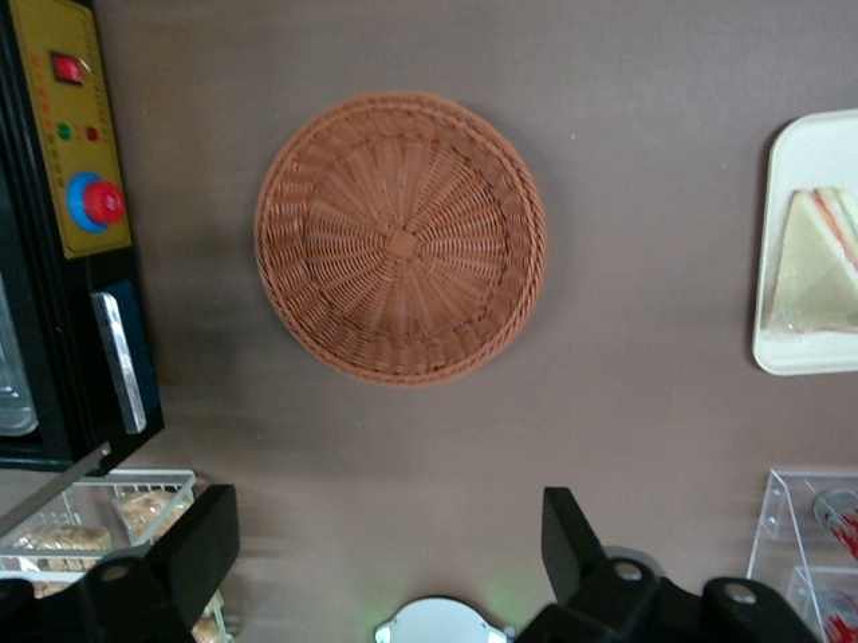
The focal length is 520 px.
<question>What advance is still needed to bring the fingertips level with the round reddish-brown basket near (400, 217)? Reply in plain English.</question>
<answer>Measured along the approach axis, the fingertips are short of the round reddish-brown basket near (400, 217) by 15.8 in.</answer>
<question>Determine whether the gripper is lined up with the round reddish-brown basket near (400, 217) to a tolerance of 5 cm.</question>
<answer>No</answer>
